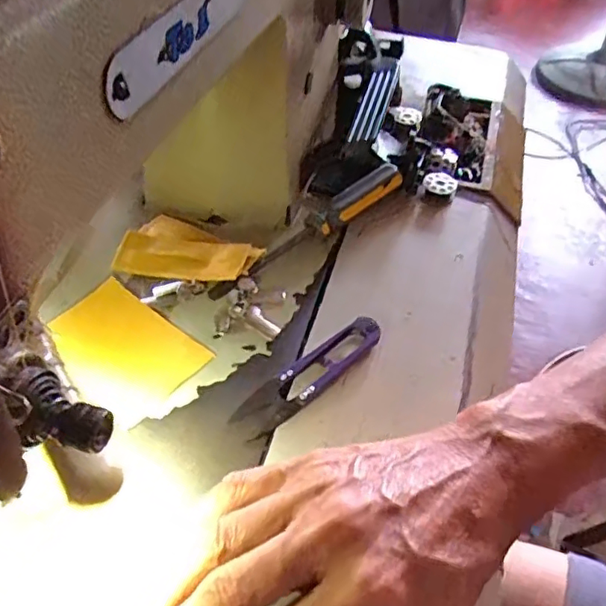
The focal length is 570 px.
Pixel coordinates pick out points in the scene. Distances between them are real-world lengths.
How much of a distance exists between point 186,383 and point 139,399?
0.026 m

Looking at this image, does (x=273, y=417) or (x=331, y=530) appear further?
(x=273, y=417)

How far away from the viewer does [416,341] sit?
34.4cm

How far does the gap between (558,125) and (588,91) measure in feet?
0.900

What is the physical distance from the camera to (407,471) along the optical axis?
0.753 ft

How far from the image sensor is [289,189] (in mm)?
391

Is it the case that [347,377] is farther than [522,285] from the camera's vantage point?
No

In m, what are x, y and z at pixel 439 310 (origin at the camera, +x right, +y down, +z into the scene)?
(0.086, 0.005, 0.362)

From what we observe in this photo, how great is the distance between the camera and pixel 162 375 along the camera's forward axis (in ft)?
1.039

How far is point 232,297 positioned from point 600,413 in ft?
0.678

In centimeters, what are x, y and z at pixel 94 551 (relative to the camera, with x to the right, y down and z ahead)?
(-9.3, 11.0, 25.5)

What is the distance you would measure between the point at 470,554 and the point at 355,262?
21.0cm

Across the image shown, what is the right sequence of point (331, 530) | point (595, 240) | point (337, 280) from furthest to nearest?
1. point (595, 240)
2. point (337, 280)
3. point (331, 530)

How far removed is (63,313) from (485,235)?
28.7 centimetres

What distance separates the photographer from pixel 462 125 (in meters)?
0.491

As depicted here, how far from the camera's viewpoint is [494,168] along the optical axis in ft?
1.528

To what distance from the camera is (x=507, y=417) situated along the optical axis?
253 mm

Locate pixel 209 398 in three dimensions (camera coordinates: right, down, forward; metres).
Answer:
(-0.051, 0.052, 0.311)

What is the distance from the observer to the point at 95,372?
309 mm

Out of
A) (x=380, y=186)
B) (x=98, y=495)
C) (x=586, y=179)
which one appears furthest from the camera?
(x=586, y=179)

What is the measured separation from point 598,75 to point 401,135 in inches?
84.81

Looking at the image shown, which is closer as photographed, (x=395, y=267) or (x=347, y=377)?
(x=347, y=377)

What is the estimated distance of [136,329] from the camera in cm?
33.5
